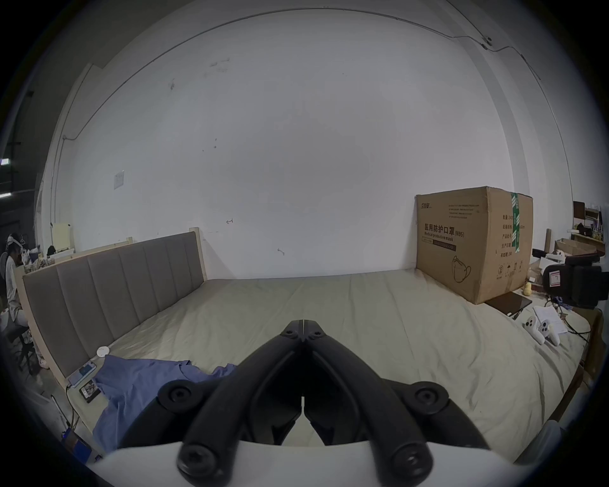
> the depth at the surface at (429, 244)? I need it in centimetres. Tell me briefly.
That's 92.2cm.
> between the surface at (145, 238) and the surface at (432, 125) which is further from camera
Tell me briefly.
The surface at (145, 238) is farther.
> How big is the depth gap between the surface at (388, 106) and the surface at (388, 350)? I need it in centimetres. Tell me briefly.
It's 48.2cm deeper.
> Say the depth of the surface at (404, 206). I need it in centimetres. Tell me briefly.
About 103.3cm.
